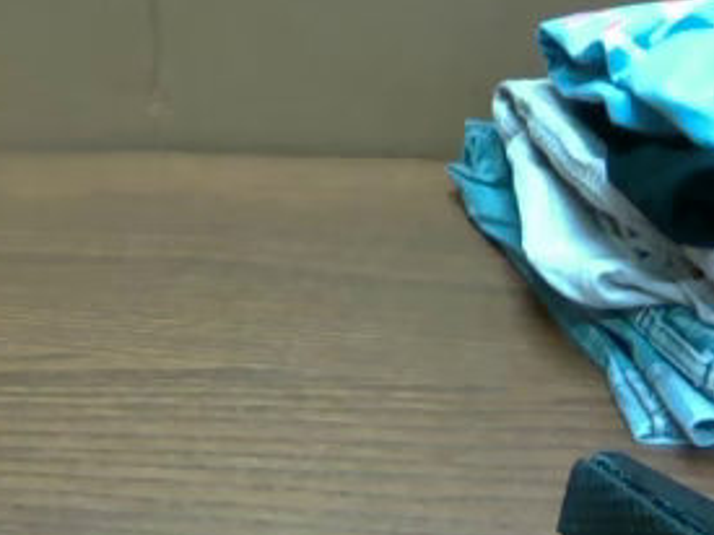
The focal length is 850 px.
Point (258, 388) appears at a camera distance of 0.401 metres.
The range from the camera to point (388, 94) is 0.616 metres.
From the lens, point (3, 401) is about 0.376 metres away.
From the viewpoint of this photo, point (198, 81) is 0.604 metres away.
The distance of point (388, 94) from point (3, 401) is about 0.356 metres.
